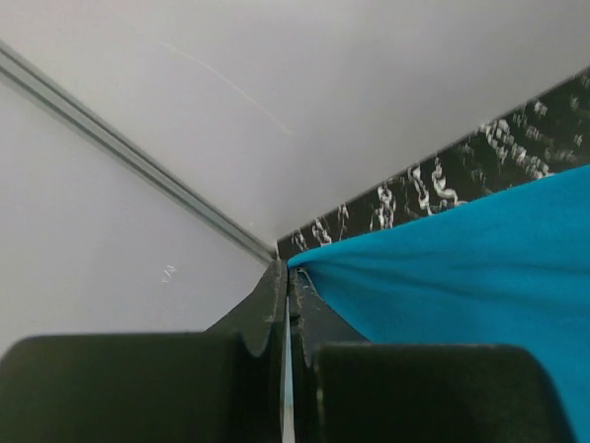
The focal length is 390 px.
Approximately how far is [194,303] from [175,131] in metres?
0.287

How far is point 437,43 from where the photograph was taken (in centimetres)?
60.4

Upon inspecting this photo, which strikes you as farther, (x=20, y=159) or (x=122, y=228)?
(x=122, y=228)

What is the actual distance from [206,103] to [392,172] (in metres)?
0.401

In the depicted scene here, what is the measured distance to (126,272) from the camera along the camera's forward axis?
1.743ft

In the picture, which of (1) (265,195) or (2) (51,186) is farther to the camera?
(1) (265,195)

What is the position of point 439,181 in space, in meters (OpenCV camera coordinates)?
(0.277, -0.077, 0.737)

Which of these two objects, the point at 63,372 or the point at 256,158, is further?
the point at 256,158

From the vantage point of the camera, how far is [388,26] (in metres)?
0.572

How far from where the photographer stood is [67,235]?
0.479 m

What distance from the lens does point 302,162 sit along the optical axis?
74.2 centimetres

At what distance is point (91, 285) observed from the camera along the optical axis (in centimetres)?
47.4

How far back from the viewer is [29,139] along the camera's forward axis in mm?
496

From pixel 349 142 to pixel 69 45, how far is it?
467 millimetres

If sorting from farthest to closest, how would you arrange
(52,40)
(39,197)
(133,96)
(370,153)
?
1. (370,153)
2. (133,96)
3. (52,40)
4. (39,197)

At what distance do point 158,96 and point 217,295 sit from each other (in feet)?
1.137

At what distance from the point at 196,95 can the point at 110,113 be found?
0.138 metres

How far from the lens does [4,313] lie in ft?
1.225

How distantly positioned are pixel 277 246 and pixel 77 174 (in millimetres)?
463

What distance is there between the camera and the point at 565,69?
0.679m

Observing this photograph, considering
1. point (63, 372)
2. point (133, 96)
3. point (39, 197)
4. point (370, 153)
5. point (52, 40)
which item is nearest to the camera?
point (63, 372)

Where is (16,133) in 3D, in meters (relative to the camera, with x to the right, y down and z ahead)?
(-0.354, -0.111, 0.484)

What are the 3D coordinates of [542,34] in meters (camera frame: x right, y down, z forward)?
(0.403, -0.305, 0.620)
